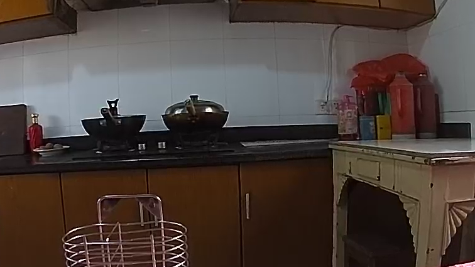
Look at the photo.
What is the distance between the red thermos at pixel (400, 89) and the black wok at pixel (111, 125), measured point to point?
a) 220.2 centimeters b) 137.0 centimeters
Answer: b) 137.0 centimeters
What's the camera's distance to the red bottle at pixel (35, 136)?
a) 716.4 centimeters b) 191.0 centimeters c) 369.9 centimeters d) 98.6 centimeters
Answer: b) 191.0 centimeters
